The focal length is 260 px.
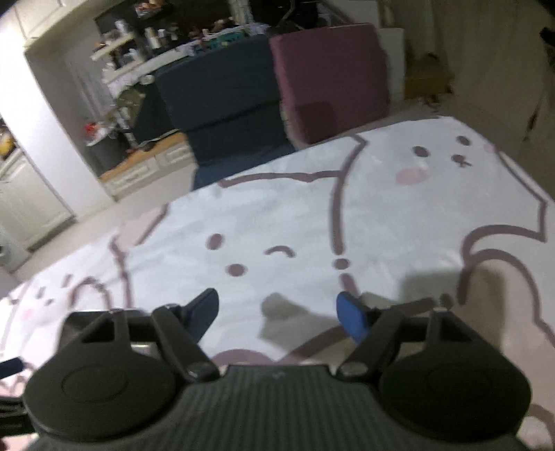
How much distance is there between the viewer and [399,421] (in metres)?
0.037

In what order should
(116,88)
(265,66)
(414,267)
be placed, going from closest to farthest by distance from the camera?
(414,267) < (265,66) < (116,88)

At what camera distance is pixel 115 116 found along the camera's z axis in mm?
1561

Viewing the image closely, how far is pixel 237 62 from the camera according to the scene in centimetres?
68.2

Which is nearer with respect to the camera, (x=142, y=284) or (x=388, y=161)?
(x=142, y=284)

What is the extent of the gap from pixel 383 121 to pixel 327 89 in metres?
0.562

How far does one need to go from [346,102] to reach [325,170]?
156.5 centimetres

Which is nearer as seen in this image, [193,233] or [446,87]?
[193,233]

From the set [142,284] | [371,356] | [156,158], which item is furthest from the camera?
[156,158]

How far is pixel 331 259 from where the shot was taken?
0.228m

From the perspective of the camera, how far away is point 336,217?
0.840 ft

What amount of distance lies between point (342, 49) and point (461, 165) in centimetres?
151.2

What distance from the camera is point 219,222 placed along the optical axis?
287 mm

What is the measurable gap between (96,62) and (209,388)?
2350mm

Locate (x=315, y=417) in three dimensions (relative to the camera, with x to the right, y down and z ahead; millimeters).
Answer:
(8, 36, 42)

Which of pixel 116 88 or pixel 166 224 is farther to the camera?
pixel 116 88

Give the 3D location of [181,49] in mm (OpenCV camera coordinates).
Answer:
(-607, -1181, 1234)

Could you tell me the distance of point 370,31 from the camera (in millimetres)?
1248

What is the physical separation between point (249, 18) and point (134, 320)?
1758 millimetres

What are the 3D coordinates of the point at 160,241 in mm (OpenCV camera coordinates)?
(-142, 7, 291)

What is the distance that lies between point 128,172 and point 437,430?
2091mm

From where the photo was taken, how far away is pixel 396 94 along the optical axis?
182.7 centimetres

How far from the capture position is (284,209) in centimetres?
27.8
